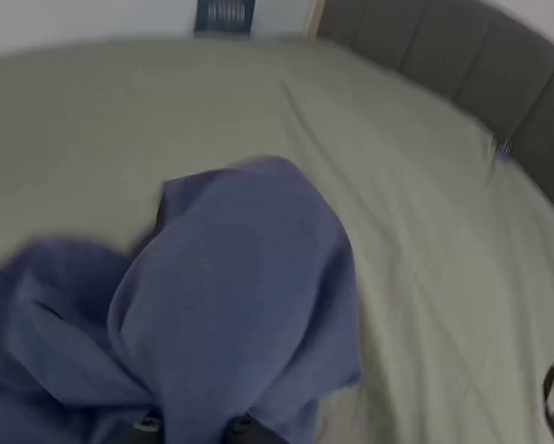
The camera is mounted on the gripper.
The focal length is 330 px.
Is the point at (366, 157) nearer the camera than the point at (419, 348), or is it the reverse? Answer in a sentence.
Looking at the point at (366, 157) and the point at (419, 348), what sits nearer the lens is the point at (419, 348).
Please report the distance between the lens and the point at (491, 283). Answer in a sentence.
The point at (491, 283) sits 255 millimetres from the camera.
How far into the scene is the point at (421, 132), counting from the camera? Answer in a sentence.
From the viewpoint of this photo, the point at (421, 132) is 378 millimetres away.
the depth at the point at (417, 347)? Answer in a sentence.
By my estimate, the point at (417, 347) is 188 millimetres from the camera.
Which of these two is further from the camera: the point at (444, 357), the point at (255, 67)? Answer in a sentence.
Of the point at (444, 357) and the point at (255, 67), the one sitting further away is the point at (255, 67).
